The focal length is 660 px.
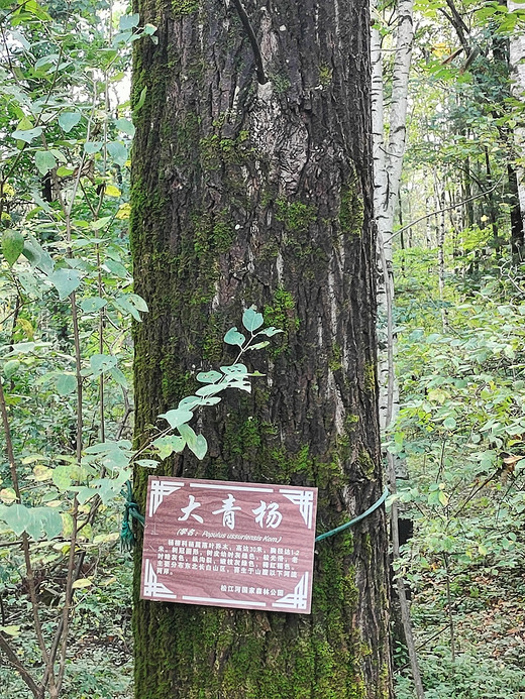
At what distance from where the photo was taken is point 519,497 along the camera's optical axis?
3.71 meters

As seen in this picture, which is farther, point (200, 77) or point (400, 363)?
point (400, 363)

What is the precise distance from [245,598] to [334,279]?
0.68 metres

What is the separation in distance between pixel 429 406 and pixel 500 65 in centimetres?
613

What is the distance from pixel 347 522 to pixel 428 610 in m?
5.53

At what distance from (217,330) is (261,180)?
0.33 m

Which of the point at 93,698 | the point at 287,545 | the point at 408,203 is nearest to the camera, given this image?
the point at 287,545

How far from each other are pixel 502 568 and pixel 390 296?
226 inches

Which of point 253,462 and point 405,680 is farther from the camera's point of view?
point 405,680

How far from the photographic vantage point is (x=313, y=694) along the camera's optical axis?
1310mm

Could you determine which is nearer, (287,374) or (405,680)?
(287,374)

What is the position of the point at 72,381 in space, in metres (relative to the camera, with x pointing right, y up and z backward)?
(-0.36, -0.06, -1.23)

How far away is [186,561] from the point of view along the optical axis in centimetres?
136

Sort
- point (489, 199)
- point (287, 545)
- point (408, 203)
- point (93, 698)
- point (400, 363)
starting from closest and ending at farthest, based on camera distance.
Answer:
point (287, 545), point (93, 698), point (400, 363), point (489, 199), point (408, 203)

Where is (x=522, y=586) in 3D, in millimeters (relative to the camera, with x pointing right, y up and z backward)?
(2648, -2417, -6688)

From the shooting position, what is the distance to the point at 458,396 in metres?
3.52

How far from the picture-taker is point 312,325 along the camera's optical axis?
138 centimetres

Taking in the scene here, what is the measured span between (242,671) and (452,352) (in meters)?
2.32

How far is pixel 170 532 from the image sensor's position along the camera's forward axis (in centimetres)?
137

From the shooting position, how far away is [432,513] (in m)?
4.44

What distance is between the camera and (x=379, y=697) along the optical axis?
4.55ft

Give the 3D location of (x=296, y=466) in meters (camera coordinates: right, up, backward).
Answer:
(0.07, -0.24, -1.35)

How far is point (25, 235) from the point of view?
1347mm
